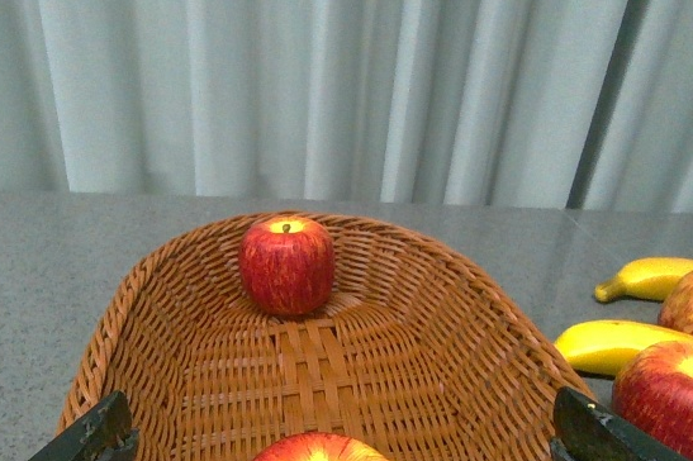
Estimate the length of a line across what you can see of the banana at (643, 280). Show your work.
Physical size ≈ 3.5 cm
Edge pixels: (643, 259), (644, 298)
Apparent size = √((644 - 643)² + (298 - 259)²) = 39 px
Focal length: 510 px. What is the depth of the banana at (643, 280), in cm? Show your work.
Depth = focal length · physical size / apparent size = 510 · 3.5 / 39 = 45.8 cm
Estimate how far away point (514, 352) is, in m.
0.279
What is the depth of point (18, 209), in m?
0.604
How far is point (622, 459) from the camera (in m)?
0.079
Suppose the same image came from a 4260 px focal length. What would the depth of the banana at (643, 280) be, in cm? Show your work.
Depth = focal length · physical size / apparent size = 4260 · 3.5 / 39 = 382.3 cm
